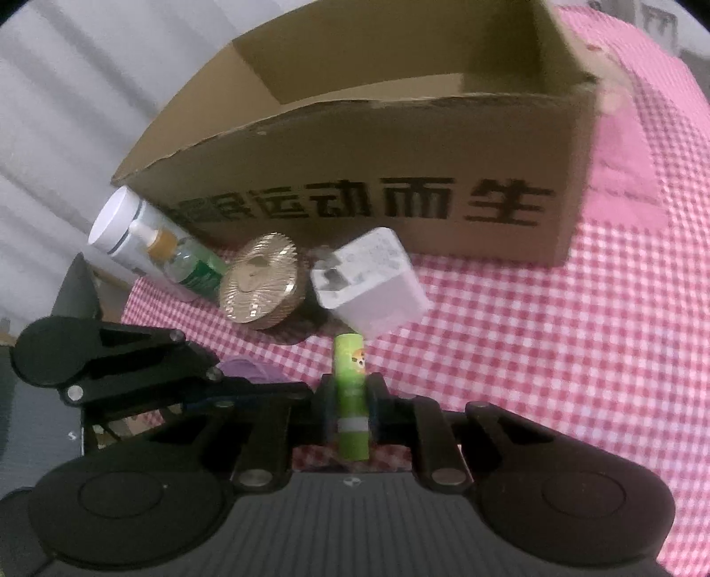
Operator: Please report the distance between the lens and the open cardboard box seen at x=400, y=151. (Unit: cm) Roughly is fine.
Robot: 11
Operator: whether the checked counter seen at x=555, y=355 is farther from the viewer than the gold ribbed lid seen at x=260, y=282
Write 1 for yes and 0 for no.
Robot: 0
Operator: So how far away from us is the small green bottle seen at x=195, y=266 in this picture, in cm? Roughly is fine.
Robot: 19
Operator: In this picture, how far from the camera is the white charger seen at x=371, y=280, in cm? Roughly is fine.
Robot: 13
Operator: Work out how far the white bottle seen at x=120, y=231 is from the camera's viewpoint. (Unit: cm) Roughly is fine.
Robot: 18
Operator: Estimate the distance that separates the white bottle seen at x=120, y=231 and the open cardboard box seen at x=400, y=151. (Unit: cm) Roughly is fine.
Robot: 19
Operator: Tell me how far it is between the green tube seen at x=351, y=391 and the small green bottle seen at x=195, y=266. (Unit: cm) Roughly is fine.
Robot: 13
